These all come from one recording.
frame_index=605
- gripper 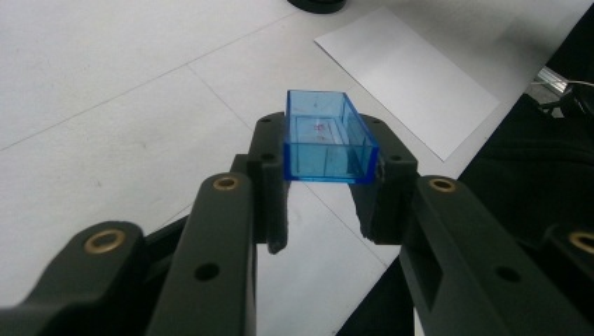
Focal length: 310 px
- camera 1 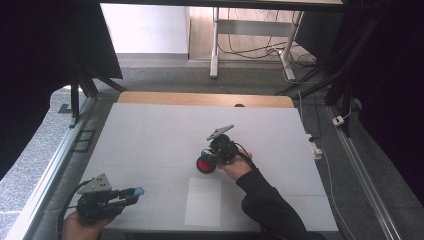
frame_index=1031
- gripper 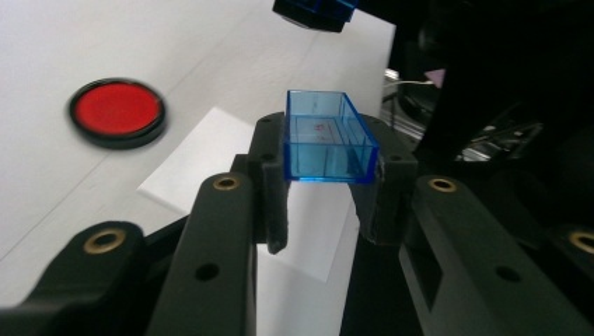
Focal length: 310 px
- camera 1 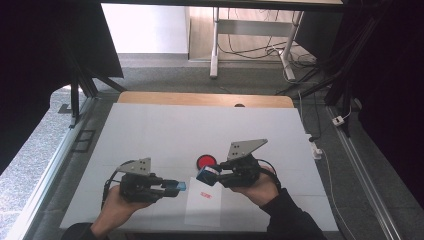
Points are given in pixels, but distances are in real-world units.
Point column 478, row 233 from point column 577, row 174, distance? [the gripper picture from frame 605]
10.0 inches.
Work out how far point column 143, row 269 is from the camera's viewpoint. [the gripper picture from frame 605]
2.5 inches.
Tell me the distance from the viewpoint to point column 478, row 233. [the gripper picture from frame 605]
2.5 inches.
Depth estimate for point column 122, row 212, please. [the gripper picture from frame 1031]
8.0 inches.
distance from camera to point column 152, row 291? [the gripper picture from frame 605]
2.5 inches.
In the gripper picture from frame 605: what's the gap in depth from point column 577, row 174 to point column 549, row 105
31.6 inches.
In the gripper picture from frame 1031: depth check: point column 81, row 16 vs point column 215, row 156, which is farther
Point column 81, row 16.
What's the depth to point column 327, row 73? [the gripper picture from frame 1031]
14.6 inches.
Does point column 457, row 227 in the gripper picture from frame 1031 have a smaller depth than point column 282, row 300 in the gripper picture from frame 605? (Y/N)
Y.
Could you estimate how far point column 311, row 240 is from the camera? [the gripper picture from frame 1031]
9.1 inches.
